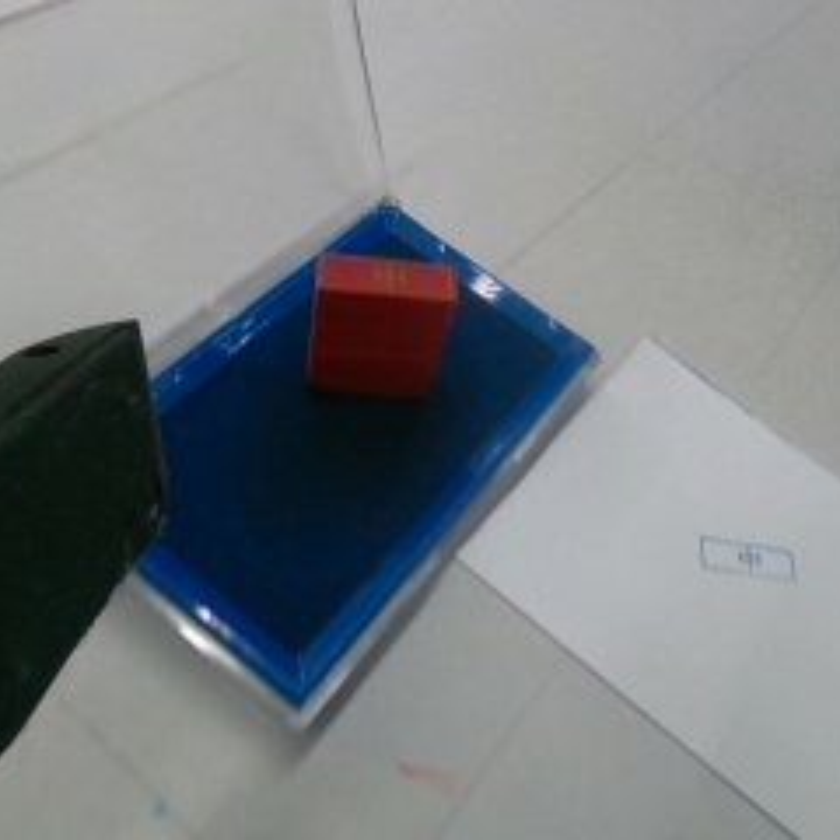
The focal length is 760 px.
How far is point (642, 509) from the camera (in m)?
0.224
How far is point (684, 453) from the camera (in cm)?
23.9
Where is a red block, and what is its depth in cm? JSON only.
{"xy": [379, 323], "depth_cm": 18.0}
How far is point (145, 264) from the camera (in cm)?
19.4
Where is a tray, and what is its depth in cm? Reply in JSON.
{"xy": [271, 638], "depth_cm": 16.7}
